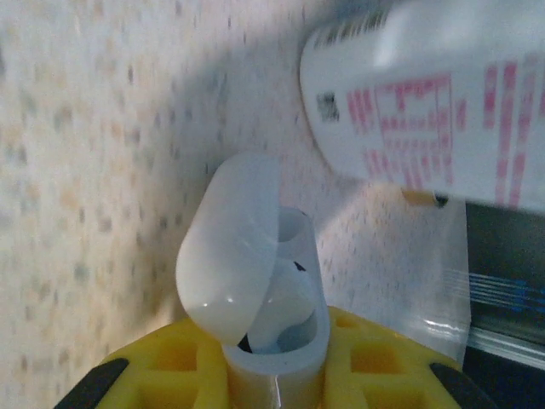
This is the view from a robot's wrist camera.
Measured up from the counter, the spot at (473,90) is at 5.9 centimetres.
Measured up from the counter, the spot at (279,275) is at 3.7 centimetres.
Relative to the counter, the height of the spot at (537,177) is 7.5 centimetres.
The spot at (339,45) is 1.9 centimetres above the counter.
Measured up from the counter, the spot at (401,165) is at 3.6 centimetres.
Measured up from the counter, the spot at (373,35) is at 3.1 centimetres.
